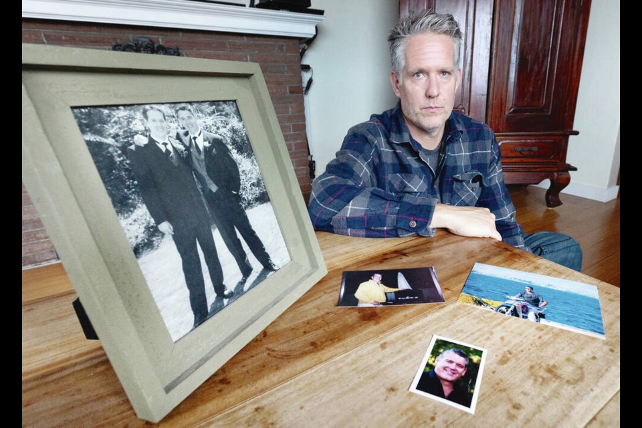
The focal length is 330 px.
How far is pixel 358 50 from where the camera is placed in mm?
2840

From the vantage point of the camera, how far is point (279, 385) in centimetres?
39

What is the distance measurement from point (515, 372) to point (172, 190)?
0.46 m

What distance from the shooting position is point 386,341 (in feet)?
1.46

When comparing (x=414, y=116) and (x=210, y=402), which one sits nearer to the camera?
(x=210, y=402)

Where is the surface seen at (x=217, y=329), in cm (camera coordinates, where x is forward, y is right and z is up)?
(42, -13, -14)

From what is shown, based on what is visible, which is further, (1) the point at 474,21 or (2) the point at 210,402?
(1) the point at 474,21

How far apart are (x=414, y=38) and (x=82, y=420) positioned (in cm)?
117

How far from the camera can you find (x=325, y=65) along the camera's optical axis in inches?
111

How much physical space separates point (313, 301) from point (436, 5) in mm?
2217

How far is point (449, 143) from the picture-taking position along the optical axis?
1.12m

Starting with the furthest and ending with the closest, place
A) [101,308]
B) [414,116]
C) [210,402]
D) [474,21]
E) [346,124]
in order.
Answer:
1. [346,124]
2. [474,21]
3. [414,116]
4. [210,402]
5. [101,308]

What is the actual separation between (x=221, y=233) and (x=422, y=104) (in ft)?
2.82

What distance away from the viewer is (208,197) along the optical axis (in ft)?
1.46

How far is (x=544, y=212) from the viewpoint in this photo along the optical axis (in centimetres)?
250

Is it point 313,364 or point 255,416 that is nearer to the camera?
point 255,416

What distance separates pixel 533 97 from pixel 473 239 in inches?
79.9

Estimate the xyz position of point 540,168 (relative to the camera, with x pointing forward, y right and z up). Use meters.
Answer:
(2.41, 1.58, 0.33)

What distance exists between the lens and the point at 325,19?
8.80 ft

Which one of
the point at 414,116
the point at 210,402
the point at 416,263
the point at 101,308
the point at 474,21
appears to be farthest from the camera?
the point at 474,21

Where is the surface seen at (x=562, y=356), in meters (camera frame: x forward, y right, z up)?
(0.41, 0.29, -0.17)

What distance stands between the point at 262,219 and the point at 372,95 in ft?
8.96

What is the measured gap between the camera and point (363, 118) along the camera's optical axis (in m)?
3.02
